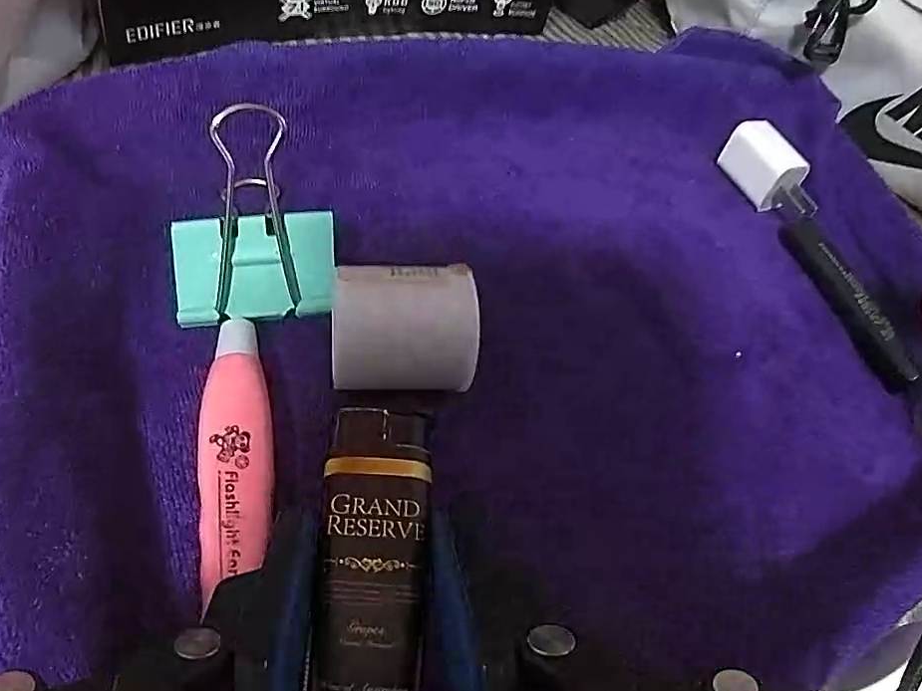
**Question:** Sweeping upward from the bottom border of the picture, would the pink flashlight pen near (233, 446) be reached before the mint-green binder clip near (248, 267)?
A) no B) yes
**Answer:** B

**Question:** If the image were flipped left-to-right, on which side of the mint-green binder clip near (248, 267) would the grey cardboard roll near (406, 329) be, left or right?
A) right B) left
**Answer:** B

